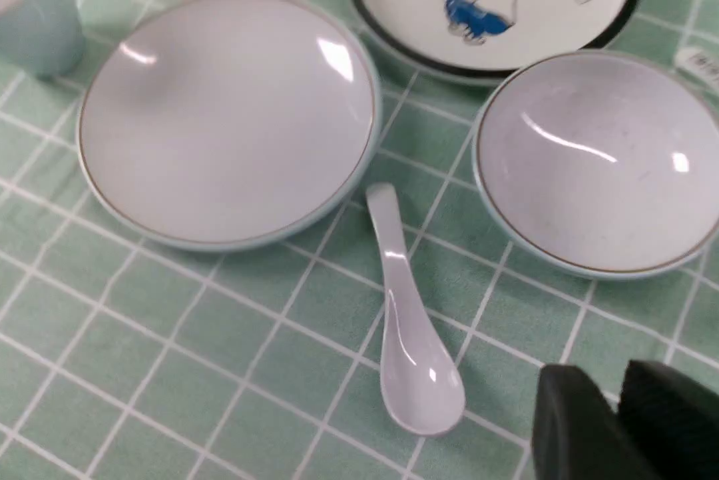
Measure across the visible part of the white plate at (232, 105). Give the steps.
Real size: about 18.0 cm
Edges: (80, 125), (379, 125)
Size in the image = 379 - 80 = 299 px
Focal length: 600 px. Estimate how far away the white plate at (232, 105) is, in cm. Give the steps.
Depth = focal length * real size / size in the image = 600 * 18.0 / 299 = 36.1 cm
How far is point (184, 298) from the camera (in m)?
0.340
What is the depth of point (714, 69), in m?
0.369
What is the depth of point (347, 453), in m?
0.307
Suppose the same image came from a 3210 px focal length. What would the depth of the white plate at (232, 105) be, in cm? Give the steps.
Depth = focal length * real size / size in the image = 3210 * 18.0 / 299 = 193.2 cm
